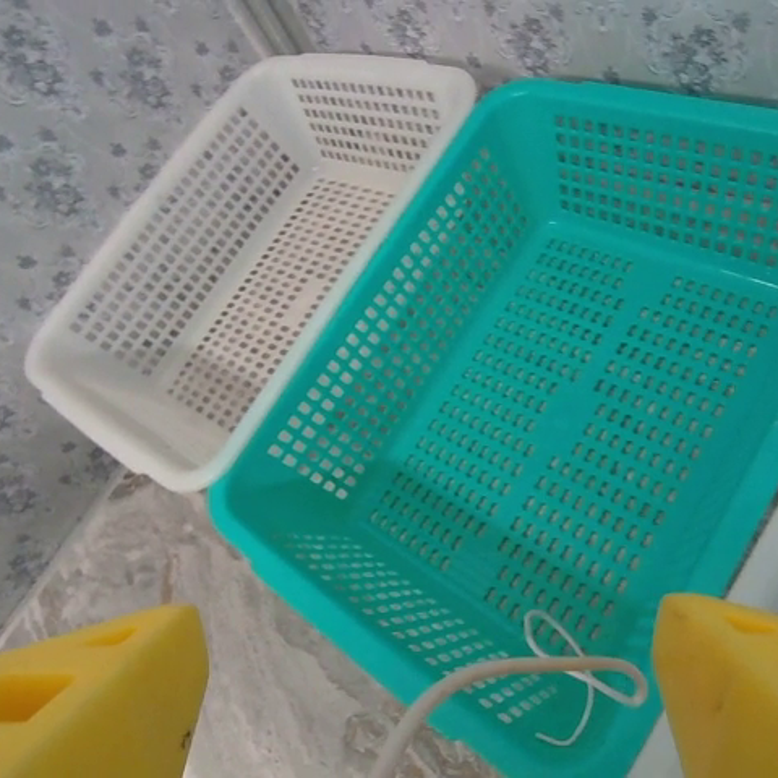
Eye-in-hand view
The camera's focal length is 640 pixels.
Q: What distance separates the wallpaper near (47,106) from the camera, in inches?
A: 18.2 inches.
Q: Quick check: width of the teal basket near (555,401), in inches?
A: 14.1 inches.
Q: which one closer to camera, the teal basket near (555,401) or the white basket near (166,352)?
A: The teal basket.
